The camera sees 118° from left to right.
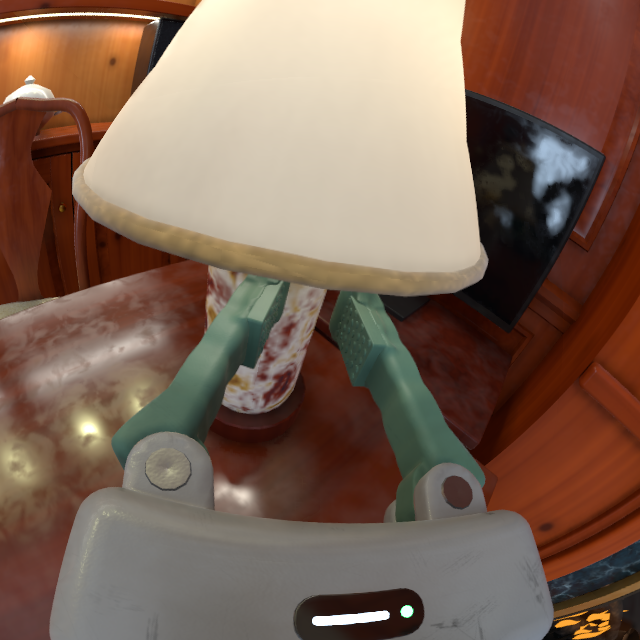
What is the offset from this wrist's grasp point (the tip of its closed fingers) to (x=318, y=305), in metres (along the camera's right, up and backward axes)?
(0.003, 0.000, -0.072)

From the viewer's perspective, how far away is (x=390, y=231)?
88 millimetres

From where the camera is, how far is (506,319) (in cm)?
48.0

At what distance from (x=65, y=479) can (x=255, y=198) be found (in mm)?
268

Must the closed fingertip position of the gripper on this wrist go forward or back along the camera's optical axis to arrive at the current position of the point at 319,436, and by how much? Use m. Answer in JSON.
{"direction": "forward", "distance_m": 0.150}

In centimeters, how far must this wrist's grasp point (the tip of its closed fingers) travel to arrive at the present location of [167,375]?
22.6

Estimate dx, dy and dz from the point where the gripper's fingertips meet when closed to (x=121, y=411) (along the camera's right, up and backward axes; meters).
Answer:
(-0.181, -0.095, -0.103)

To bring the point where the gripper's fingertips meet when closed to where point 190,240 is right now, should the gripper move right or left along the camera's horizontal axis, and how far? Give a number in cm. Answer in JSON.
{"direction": "left", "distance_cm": 2.9}

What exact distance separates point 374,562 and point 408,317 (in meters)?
0.580

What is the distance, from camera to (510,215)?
16.60 inches

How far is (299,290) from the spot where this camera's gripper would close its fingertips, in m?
0.047

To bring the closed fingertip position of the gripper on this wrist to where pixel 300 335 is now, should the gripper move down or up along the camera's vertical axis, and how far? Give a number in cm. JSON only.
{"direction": "down", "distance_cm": 2.0}

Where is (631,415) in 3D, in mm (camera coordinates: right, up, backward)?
(417, -128, -249)

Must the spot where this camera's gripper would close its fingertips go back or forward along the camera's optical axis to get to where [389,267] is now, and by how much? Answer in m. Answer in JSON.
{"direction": "back", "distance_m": 0.046}

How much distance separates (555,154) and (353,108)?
0.479m

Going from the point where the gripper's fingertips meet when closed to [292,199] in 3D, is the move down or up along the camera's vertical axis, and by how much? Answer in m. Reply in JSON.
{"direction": "up", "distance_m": 0.022}

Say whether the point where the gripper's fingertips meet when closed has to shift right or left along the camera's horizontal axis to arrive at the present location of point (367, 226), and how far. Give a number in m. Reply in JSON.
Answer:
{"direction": "right", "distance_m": 0.017}

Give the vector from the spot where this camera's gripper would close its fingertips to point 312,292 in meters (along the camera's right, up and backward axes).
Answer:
(-0.001, 0.007, -0.054)

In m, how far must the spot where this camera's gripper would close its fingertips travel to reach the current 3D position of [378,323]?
0.036

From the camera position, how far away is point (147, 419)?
5.8cm
